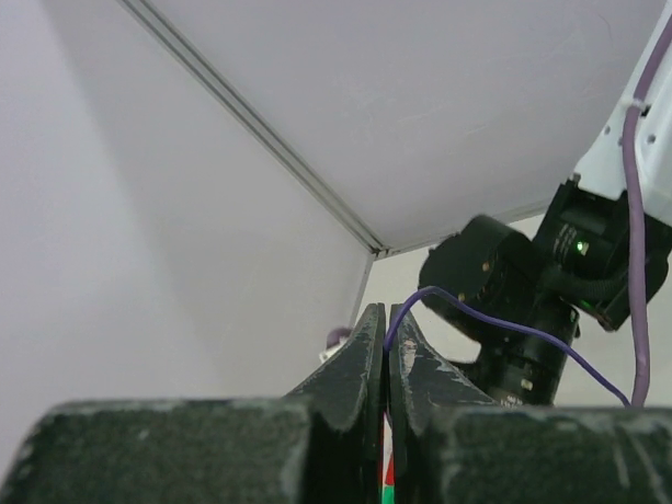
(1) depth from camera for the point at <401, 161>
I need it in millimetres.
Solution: roughly 928 millimetres
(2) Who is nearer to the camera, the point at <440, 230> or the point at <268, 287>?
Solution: the point at <268, 287>
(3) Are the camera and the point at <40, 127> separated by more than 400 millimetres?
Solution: yep
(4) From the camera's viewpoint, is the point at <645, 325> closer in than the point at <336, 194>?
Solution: yep
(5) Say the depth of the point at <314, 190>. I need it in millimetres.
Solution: roughly 1031 millimetres
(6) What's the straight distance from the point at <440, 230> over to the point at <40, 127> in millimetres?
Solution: roughly 732 millimetres
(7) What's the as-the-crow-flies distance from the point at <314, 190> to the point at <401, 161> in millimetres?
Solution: roughly 209 millimetres
